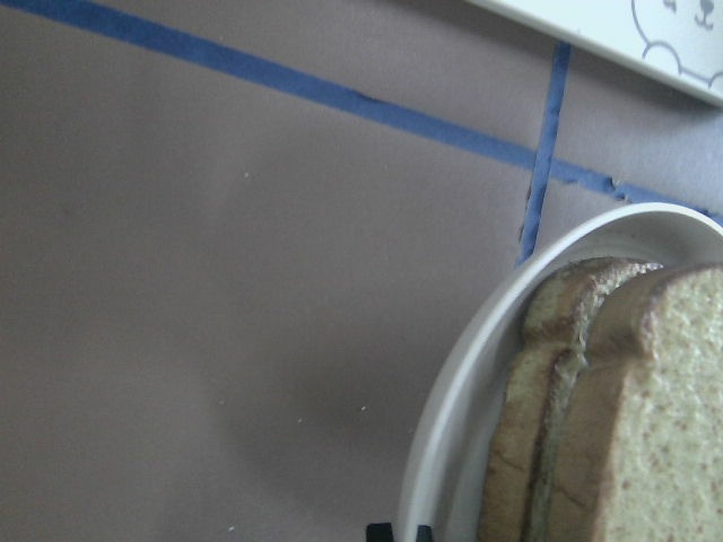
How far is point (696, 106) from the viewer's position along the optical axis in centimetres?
30.0

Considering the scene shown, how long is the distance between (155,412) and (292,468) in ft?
0.20

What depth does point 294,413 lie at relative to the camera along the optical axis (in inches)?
8.71

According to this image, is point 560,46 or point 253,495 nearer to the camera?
point 253,495

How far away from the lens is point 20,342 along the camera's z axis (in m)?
0.18

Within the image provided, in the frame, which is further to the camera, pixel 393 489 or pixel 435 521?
pixel 393 489

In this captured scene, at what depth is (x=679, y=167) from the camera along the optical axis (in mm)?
299

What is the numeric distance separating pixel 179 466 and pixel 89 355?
2.18 inches

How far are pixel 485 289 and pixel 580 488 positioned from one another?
13.4 cm

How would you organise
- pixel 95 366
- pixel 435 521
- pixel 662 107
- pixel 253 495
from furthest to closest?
pixel 662 107, pixel 253 495, pixel 95 366, pixel 435 521

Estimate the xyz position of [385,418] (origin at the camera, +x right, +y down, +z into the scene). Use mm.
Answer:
(11, 66, 239)

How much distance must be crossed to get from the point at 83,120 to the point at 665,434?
202 millimetres

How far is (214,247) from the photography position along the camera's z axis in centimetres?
20.2

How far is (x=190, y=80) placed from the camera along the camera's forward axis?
193 millimetres

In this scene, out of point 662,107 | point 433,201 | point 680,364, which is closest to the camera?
point 680,364

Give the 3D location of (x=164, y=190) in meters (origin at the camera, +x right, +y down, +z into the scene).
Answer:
(-0.073, -0.031, 0.193)

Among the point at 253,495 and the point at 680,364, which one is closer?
the point at 680,364

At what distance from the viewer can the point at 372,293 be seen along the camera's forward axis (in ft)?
0.76

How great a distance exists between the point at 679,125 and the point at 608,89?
0.06 m

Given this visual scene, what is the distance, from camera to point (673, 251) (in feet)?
0.65

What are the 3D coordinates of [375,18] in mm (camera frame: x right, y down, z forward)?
(6, -107, 219)

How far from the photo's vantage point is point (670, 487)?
14.7cm

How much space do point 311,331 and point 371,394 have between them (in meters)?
0.04
